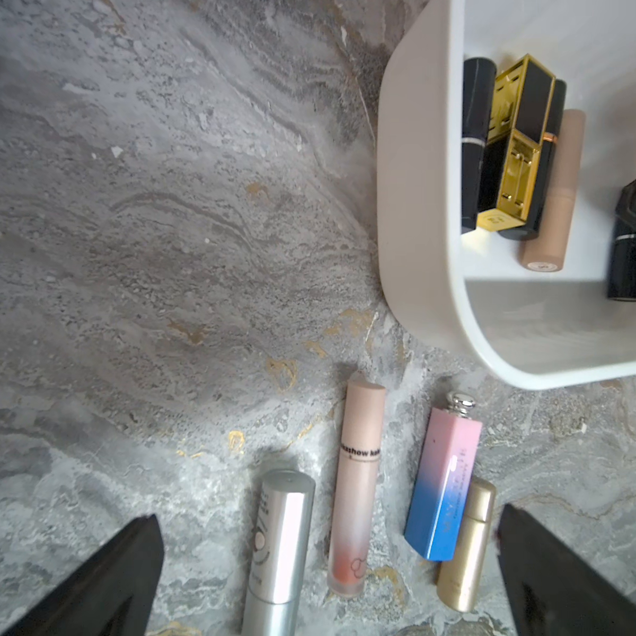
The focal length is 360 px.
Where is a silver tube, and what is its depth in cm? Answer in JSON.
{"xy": [281, 546], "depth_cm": 14.2}
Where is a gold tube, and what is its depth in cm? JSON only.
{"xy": [467, 546], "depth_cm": 19.2}
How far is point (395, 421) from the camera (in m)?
0.187
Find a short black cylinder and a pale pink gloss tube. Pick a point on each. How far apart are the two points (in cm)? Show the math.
Short black cylinder: pixel (627, 269), depth ≈ 23.6 cm
Pale pink gloss tube: pixel (354, 490), depth ≈ 16.2 cm
Gap in the image plane ≈ 21.5 cm
Depth gap = 23.6 - 16.2 = 7.4 cm
Distance = √(gap in the image plane² + depth gap²) = √(21.5² + 7.4²) = 22.7 cm
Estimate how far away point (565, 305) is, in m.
0.233
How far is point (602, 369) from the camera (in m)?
0.152
